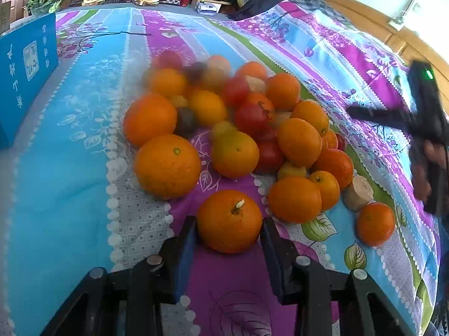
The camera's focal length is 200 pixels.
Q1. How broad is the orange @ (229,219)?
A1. about 0.036 metres

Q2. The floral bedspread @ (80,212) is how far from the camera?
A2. about 0.090 metres

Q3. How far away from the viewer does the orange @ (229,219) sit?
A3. about 0.101 metres

